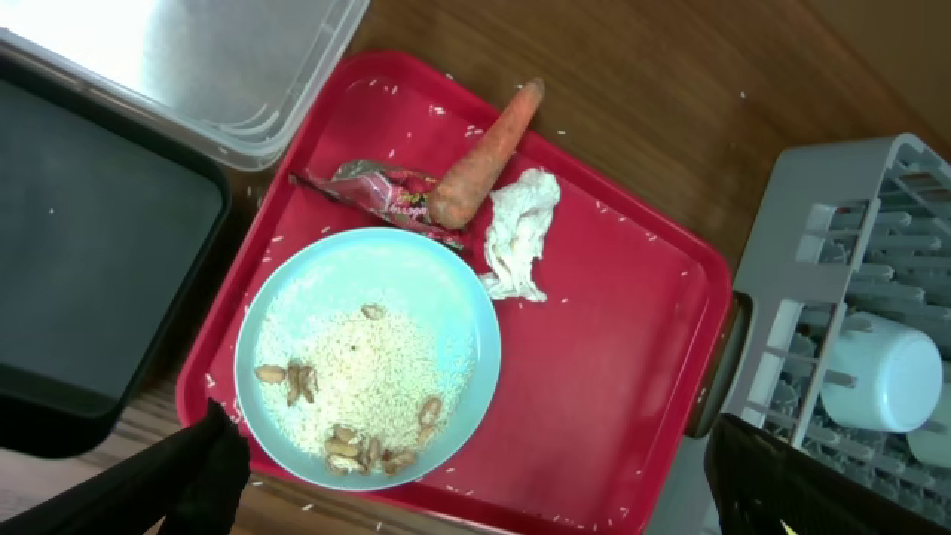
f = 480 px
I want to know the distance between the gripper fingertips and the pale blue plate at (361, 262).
The gap is 261 mm.
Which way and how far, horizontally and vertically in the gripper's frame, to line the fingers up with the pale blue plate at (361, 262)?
Shift 81 mm to the left and 74 mm down.
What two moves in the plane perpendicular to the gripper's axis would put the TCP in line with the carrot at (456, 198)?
To line the gripper up with the carrot at (456, 198) in its own frame, it should move 14 mm to the left and 31 mm down.
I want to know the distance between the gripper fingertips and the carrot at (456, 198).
The gap is 254 mm.
